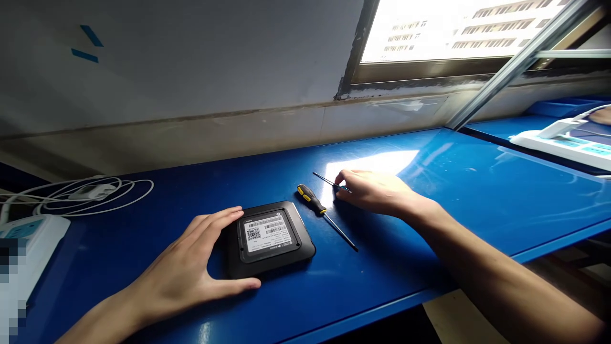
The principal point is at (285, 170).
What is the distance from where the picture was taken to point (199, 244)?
16.8 centimetres

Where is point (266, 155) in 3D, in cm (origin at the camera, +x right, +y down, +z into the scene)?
(-5.1, -5.5, 40.3)

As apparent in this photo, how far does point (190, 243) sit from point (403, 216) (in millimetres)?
246

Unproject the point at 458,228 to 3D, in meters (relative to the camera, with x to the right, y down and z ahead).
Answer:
(0.182, 0.080, 0.159)

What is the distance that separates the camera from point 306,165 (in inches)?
14.17

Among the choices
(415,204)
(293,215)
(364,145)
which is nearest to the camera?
(415,204)

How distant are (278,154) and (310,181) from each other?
0.15 metres

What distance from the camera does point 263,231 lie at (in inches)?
8.28

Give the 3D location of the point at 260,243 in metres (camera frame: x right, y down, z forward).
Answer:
(-0.033, 0.126, 0.197)

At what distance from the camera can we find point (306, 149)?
430mm

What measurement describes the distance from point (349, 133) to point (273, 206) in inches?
15.36

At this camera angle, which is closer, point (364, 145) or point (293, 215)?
point (293, 215)

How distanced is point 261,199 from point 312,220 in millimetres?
103

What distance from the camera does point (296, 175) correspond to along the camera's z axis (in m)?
0.33

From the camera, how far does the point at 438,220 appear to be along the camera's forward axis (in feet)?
0.52

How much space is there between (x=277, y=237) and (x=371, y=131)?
49.4 cm

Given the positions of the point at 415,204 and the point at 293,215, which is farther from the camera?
the point at 293,215

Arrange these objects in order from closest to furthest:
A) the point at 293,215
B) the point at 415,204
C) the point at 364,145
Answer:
the point at 415,204, the point at 293,215, the point at 364,145

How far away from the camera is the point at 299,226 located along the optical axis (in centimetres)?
21.6

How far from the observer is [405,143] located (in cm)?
43.6

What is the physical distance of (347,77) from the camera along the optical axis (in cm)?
34.9

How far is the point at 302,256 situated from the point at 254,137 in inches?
12.94
